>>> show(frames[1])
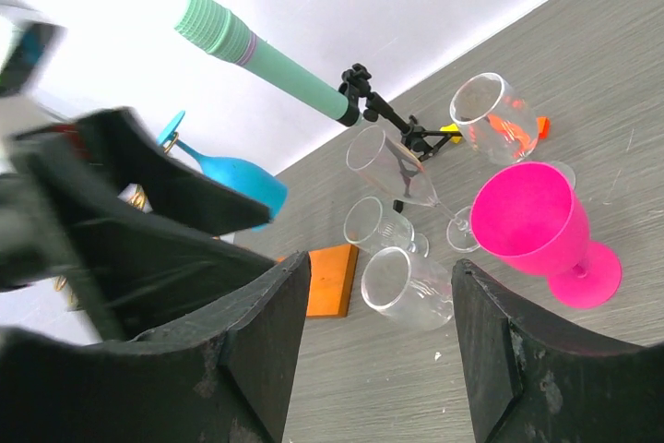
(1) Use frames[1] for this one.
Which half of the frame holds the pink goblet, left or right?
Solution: right
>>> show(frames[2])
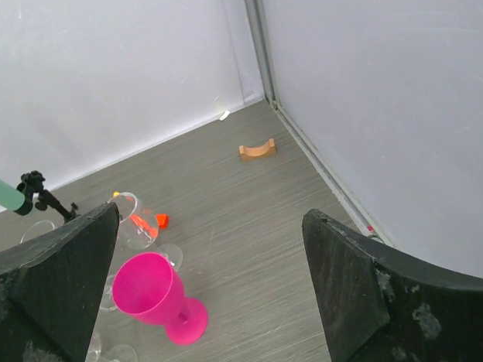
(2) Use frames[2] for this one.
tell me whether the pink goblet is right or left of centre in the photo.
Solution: left
